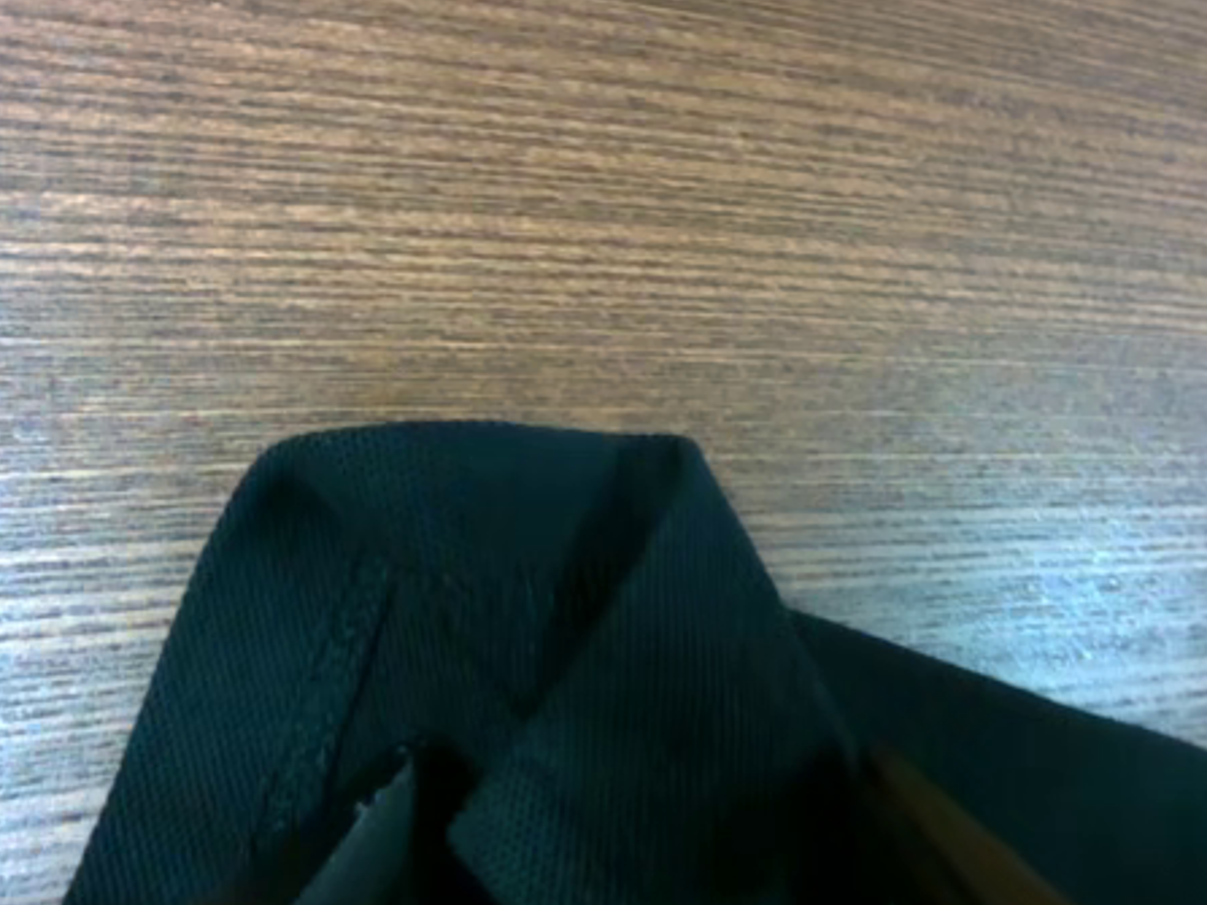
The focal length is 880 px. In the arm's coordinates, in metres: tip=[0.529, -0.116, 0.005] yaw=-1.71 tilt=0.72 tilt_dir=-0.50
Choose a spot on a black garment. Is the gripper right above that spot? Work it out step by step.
Black garment: pixel (479, 587)
Going straight down, the gripper lands at: (638, 787)
Error right in the image ≈ -0.017 m
Error up in the image ≈ 0.022 m
Image right, in the arm's axes = (cos(yaw), sin(yaw)) = (cos(-1.71), sin(-1.71)) = (-0.139, -0.990)
Image up, in the arm's axes = (-sin(yaw), cos(yaw)) = (0.990, -0.139)
Move = error right × image right + error up × image up = -0.017 × (-0.139, -0.990) + 0.022 × (0.990, -0.139) = (0.024, 0.014) m
Goal = tip + move = (0.529, -0.116) + (0.024, 0.014) = (0.553, -0.102) m
Length of the move = √(0.024² + 0.014²) = 0.028 m
Lined up (within 0.02 m)? 0.028 ≥ 0.02, so no
